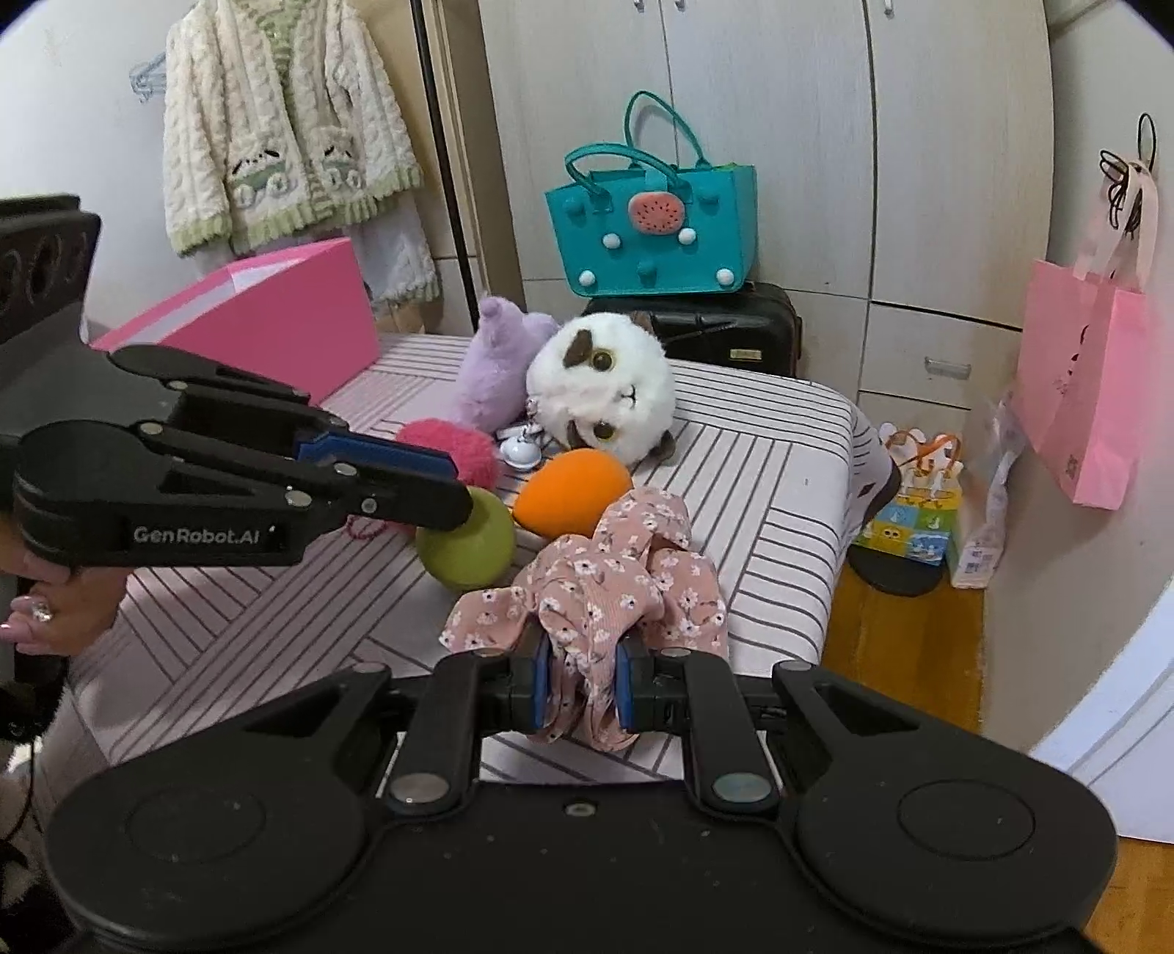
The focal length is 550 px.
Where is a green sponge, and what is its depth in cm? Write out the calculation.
Pixel: (467, 558)
Opposite edges: (433, 576), (509, 511)
Apparent span = sqrt((509 - 433)^2 + (576 - 511)^2) = 100 px
Actual span: about 3.8 cm
Depth = focal length * actual span / apparent span = 550 * 3.8 / 100 = 20.9 cm
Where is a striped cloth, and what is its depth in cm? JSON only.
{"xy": [776, 468], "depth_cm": 26.6}
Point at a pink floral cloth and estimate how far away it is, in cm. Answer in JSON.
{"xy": [637, 574], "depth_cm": 13.8}
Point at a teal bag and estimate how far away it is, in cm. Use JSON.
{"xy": [650, 227], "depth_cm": 73.9}
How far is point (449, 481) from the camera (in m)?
0.18
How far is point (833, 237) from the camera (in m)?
0.80
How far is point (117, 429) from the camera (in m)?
0.11
